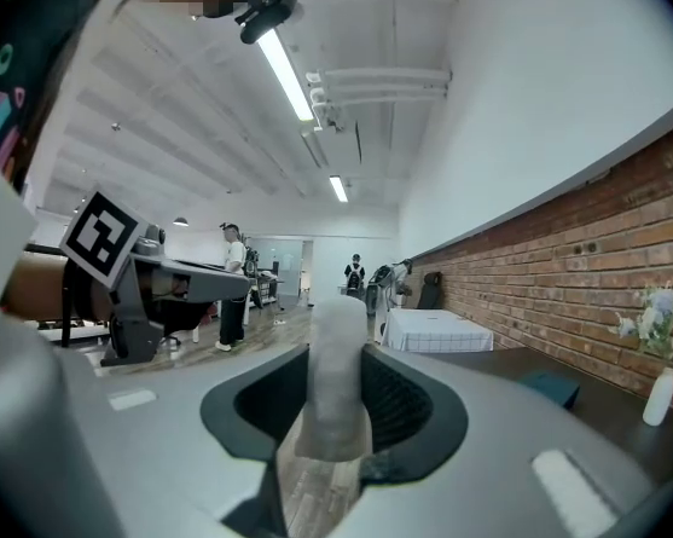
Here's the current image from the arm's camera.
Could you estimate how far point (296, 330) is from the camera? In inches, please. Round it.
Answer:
115 in
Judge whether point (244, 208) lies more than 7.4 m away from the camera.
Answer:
no
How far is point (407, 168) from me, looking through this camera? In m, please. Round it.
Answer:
2.87 m
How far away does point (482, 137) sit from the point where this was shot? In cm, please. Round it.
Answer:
75 cm
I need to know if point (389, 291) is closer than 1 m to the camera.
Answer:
no
